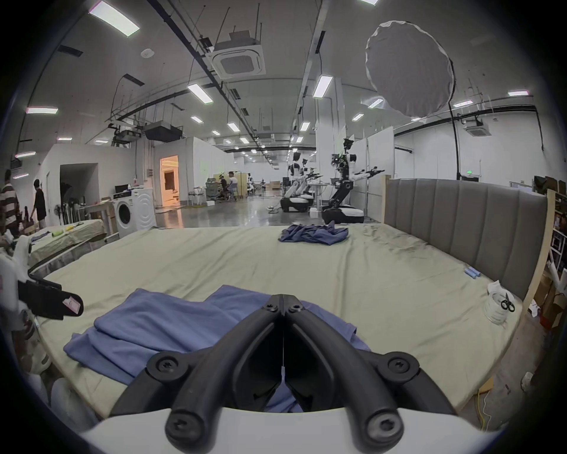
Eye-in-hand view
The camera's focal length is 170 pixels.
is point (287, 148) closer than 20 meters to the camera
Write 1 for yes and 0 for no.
1
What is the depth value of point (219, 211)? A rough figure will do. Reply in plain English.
Seen from the camera, point (219, 211) lies at a depth of 4.8 meters.
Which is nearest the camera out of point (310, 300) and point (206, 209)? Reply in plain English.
Point (310, 300) and point (206, 209) differ in depth, and the closer of them is point (310, 300).
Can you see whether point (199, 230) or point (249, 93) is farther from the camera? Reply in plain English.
Seen from the camera, of point (199, 230) and point (249, 93) the further one is point (249, 93).
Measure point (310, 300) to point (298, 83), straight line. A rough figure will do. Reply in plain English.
Between point (310, 300) and point (298, 83), the distance is 7.2 meters.
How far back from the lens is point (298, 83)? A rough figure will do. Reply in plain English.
Looking through the camera, point (298, 83) is about 4.8 meters away.
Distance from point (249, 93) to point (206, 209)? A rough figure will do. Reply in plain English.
Point (249, 93) lies at a distance from point (206, 209) of about 5.0 meters.
